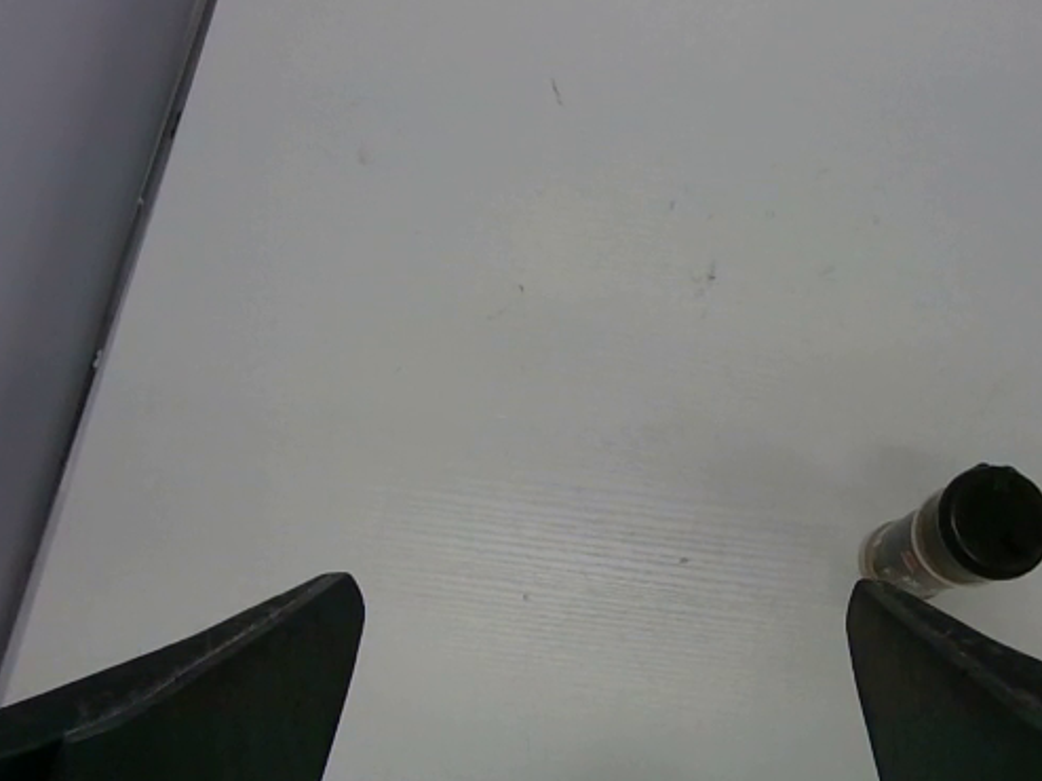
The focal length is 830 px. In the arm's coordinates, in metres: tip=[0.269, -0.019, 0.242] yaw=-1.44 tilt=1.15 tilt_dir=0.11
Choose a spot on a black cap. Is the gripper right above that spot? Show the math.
Black cap: at (996, 524)
Where the gripper would land: (601, 671)
Error right in the picture ≈ 0.136 m
Error up in the picture ≈ 0.045 m
Picture right, in the arm's axes = (cos(yaw), sin(yaw)) = (cos(-1.44), sin(-1.44)) = (0.130, -0.991)
Picture up, in the arm's axes = (-sin(yaw), cos(yaw)) = (0.991, 0.130)
Move = error right × picture right + error up × picture up = 0.136 × (0.130, -0.991) + 0.045 × (0.991, 0.130) = (0.062, -0.129) m
New position = tip + move = (0.269, -0.019) + (0.062, -0.129) = (0.331, -0.148) m
Length of the move = √(0.062² + (-0.129)²) = 0.143 m
Lined up (within 0.02 m)? 0.143 ≥ 0.02, so no
